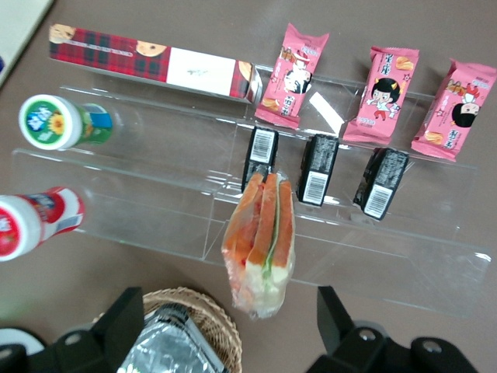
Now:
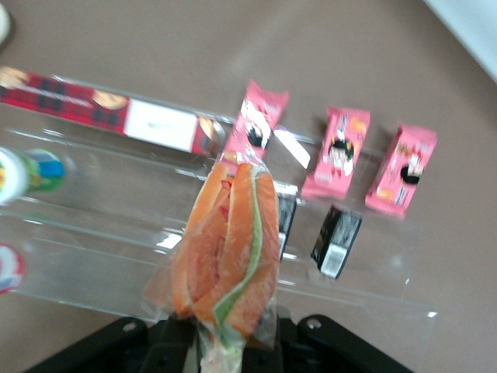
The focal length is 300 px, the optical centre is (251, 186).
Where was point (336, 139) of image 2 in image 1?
[380, 81]
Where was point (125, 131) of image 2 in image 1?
[166, 80]
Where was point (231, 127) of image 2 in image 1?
[270, 74]
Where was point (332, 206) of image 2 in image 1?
[376, 149]
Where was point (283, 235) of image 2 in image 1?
[326, 175]
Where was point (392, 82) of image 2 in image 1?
[446, 15]
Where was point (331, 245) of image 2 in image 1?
[376, 185]
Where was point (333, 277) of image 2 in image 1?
[377, 217]
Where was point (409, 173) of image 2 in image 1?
[463, 112]
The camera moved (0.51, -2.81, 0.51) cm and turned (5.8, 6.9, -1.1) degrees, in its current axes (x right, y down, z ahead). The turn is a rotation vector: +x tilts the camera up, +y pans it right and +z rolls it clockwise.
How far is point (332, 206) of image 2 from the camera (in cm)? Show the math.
Match in image 1: (376, 149)
Lens distortion: small
With the camera's turn undone = (376, 149) rotated by (-5.8, -6.9, 1.1) degrees = (335, 182)
Shift in y = 182 - 206 = -24 px
Pixels from centre = 182 - 186 = -4 px
Depth = (focal length * move down - pixels from centre * move ahead) / shift = (300 * (-2.81) - (-4) * 0.51) / (-24) = (-843 - (-2.04)) / (-24) = -840.96 / (-24) = 35.0 cm
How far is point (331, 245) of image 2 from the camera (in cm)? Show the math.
Match in image 1: (376, 185)
Lens distortion: small
With the camera's turn undone = (376, 185) rotated by (-5.8, -6.9, 1.1) degrees = (336, 217)
Shift in y = 217 - 245 = -28 px
Pixels from centre = 217 - 186 = 31 px
Depth = (focal length * move down - pixels from centre * move ahead) / shift = (300 * (-2.81) - 31 * 0.51) / (-28) = (-843 - 15.81) / (-28) = -858.81 / (-28) = 30.7 cm
